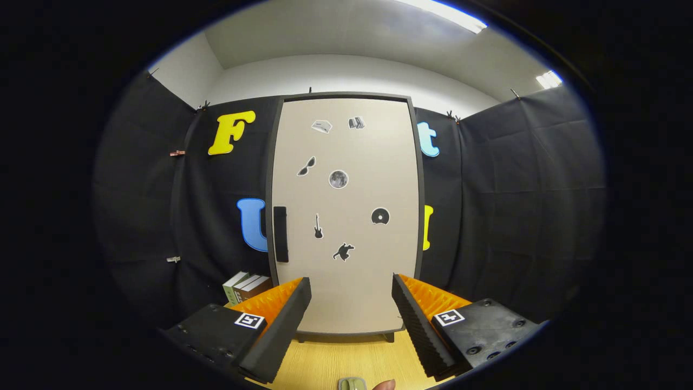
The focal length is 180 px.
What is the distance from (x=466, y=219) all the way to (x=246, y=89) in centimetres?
195.7

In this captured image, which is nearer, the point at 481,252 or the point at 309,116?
the point at 309,116

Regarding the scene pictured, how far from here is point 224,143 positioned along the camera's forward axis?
79.1 centimetres

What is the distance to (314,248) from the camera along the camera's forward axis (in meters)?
0.38

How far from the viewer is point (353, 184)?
39.7cm

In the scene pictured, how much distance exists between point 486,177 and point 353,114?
0.98 meters

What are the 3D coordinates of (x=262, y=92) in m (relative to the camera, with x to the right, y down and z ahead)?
(-0.641, -0.906, 0.930)

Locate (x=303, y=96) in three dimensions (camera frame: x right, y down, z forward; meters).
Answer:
(-0.134, -0.340, 0.404)

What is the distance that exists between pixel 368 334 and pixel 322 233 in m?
0.36

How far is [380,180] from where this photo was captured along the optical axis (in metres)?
0.40

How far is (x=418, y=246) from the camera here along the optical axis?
39.3 centimetres

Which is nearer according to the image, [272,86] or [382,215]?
[382,215]

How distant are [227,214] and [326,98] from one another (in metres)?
0.81

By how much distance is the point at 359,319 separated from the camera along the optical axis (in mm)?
365

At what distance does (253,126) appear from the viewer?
0.83m

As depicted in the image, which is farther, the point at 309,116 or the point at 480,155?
the point at 480,155

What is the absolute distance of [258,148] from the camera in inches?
32.62

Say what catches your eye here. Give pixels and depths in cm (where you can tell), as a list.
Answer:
- wooden table [346, 363]
- tall cabinet [417, 162]: 40.7 cm
- dark handle [279, 234]: 37.6 cm
